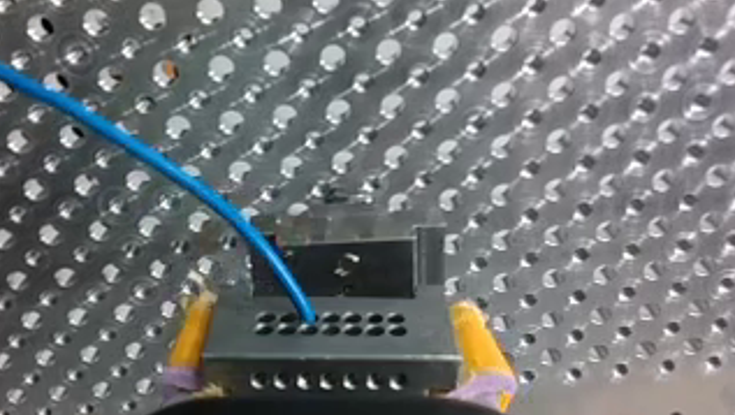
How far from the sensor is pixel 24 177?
10.57 inches

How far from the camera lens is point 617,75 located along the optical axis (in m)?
0.263

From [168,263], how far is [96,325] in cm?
4.7

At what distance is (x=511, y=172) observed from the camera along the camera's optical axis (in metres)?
0.277

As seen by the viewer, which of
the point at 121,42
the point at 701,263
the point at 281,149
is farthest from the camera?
the point at 701,263

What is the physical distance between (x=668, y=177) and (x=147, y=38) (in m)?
0.205

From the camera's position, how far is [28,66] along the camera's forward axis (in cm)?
24.8

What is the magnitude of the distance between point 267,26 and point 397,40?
0.153ft

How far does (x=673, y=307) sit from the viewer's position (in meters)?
0.307

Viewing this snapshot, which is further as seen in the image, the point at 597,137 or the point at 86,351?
the point at 86,351

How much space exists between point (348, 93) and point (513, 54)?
2.39 inches

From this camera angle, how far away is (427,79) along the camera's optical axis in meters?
0.259

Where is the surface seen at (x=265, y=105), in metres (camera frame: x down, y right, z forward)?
(-0.038, -0.038, 0.260)

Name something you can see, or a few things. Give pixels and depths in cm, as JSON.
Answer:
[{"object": "small grey bracket", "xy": [346, 267], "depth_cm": 13.4}, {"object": "connector", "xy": [332, 353], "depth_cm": 12.2}]

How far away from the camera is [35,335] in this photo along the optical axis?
0.300 metres

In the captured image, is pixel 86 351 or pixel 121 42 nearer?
pixel 121 42

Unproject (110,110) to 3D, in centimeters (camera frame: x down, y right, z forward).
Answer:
(-3.7, -9.7, 25.8)

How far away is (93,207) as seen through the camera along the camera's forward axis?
276 millimetres
